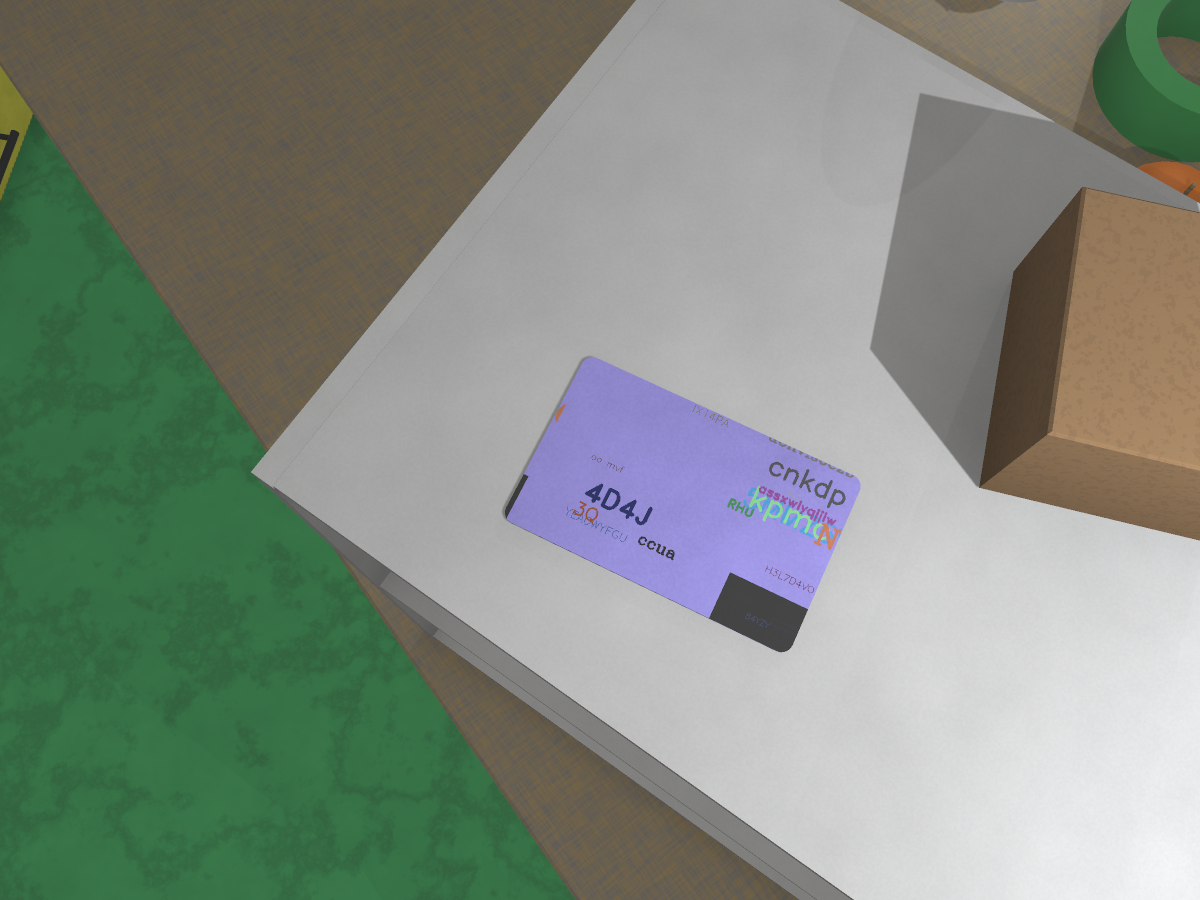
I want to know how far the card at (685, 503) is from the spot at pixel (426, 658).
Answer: Somewhere around 35.1 centimetres.
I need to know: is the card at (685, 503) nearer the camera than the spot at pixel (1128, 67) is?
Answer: yes
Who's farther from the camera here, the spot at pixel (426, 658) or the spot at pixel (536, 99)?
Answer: The spot at pixel (536, 99), it's more distant.
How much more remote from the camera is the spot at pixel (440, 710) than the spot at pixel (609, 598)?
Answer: 107.2 centimetres farther.
